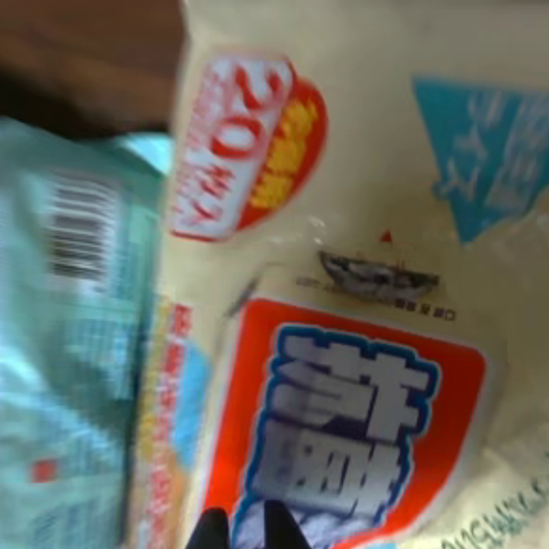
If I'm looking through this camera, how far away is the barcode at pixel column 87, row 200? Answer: 14.0 cm
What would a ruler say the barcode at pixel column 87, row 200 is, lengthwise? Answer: 2.6 cm
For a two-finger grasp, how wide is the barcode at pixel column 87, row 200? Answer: 1.5 cm
